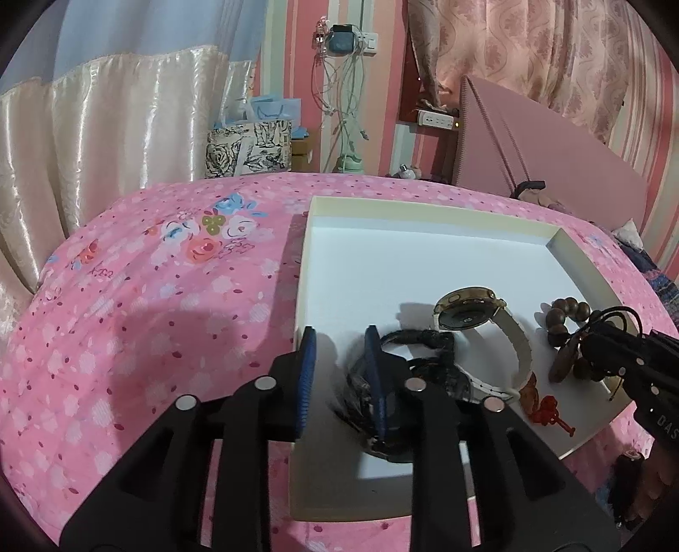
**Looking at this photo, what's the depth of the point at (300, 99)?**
0.830 m.

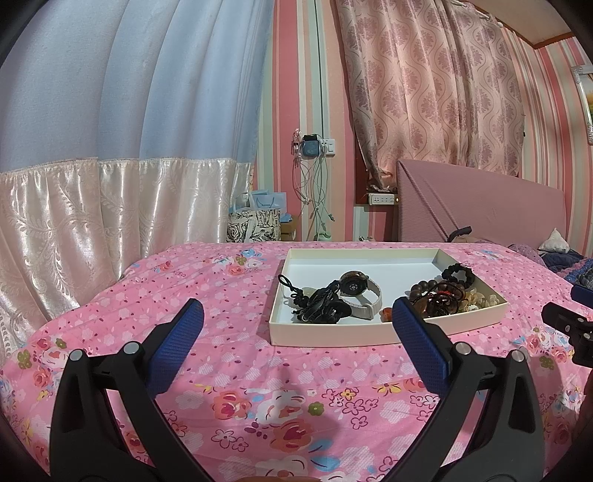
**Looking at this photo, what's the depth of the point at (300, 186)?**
1.228 m.

